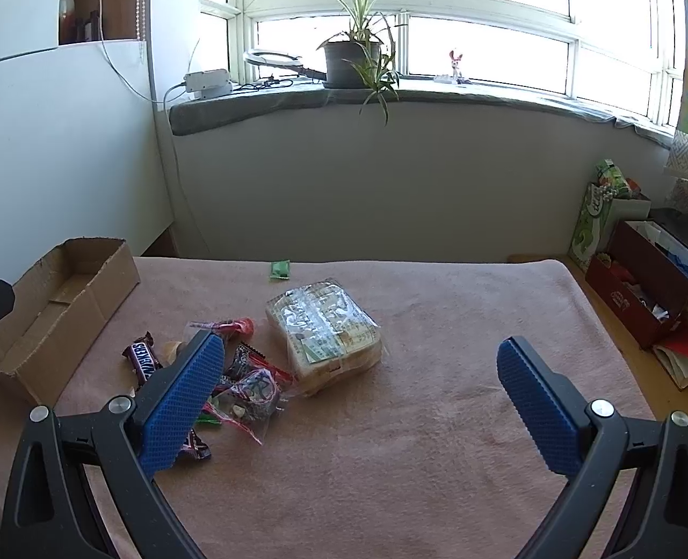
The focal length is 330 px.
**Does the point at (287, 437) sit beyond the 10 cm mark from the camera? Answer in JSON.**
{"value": true}

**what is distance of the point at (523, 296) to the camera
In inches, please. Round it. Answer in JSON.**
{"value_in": 14}

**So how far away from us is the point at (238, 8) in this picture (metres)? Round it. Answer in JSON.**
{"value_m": 1.04}

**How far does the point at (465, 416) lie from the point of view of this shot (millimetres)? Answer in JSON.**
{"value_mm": 241}

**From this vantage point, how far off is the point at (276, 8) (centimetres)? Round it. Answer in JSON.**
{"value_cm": 104}

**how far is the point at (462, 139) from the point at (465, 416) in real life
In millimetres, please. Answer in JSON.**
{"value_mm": 647}

